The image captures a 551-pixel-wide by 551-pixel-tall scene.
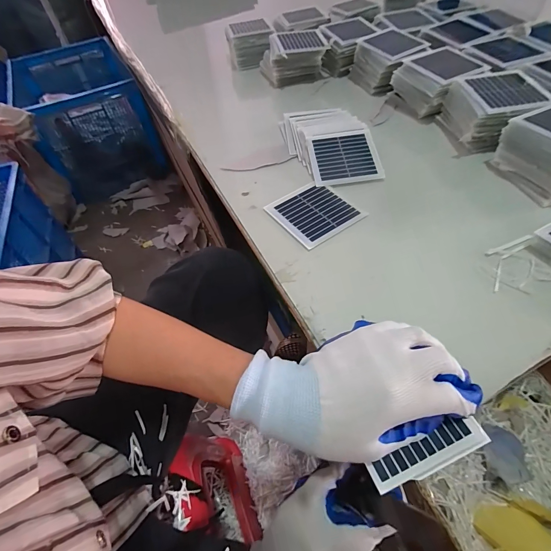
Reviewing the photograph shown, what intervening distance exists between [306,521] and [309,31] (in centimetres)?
80.0

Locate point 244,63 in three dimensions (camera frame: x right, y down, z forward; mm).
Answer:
(-68, -466, 690)

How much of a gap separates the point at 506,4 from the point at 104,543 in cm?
101.3

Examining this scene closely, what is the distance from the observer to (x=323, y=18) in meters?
0.67

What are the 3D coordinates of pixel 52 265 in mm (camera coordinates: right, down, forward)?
(-204, -10, 286)

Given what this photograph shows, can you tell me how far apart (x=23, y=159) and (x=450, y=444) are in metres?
1.55

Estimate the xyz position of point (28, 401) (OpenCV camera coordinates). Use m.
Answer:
(-0.203, 0.104, 0.258)

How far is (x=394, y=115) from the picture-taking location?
535 mm

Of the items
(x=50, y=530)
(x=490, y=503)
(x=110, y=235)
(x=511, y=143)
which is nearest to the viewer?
(x=50, y=530)

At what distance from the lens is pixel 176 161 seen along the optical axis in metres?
1.29

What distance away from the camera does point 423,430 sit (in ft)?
0.73

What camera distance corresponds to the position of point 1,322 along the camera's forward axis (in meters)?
0.20

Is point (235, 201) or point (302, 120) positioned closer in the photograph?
point (235, 201)

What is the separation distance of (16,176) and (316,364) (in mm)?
1240

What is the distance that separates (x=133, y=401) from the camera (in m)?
0.38

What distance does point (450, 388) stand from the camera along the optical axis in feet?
0.71

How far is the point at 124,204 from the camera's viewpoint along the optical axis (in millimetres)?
1672

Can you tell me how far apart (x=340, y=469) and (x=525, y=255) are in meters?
0.29

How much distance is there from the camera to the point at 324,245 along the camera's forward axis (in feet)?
1.19

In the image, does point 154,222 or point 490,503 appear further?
point 154,222

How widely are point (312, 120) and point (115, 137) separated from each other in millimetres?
1472

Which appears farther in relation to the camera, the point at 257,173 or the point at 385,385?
the point at 257,173

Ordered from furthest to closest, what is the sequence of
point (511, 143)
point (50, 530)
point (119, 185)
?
1. point (119, 185)
2. point (511, 143)
3. point (50, 530)
